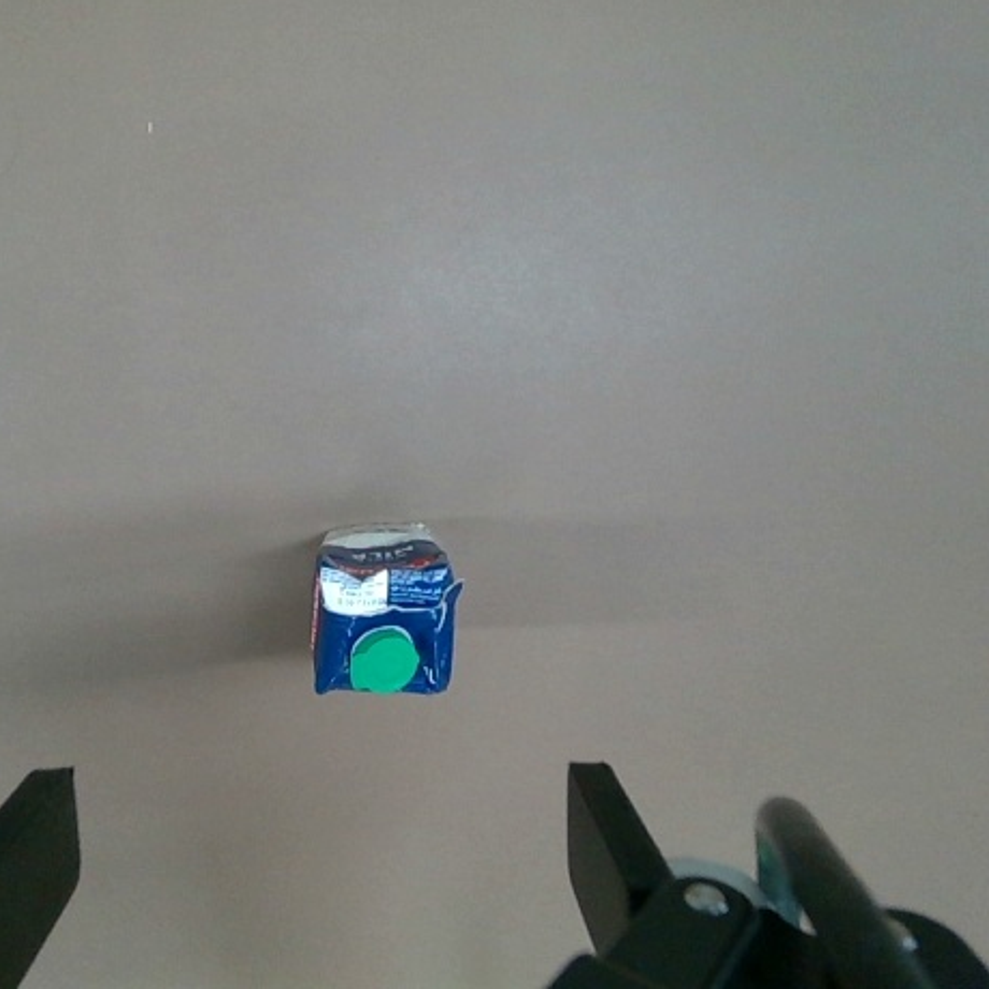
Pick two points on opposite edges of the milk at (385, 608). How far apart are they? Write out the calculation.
Actual size ≈ 6.9 cm
Endpoints: (314, 608), (454, 608)
Apparent size = 454 − 314 = 140 px
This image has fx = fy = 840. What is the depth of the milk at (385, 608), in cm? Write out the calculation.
Depth = focal length × actual size / apparent size = 840 × 6.9 / 140 = 41.4 cm
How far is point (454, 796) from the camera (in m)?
0.63
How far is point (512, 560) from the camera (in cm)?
60.9
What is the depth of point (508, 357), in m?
0.59
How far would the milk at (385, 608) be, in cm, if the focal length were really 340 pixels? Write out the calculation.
Depth = focal length × actual size / apparent size = 340 × 6.9 / 140 = 16.8 cm
